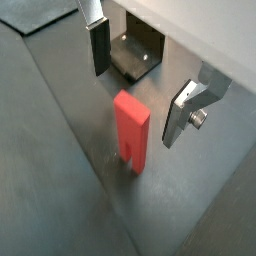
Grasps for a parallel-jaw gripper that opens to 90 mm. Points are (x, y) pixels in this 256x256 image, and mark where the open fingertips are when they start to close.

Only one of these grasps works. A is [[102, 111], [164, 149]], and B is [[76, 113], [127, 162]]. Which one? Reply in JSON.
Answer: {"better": "A", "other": "misses"}

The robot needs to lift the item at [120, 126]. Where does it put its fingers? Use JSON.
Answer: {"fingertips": [[108, 107], [159, 151]]}

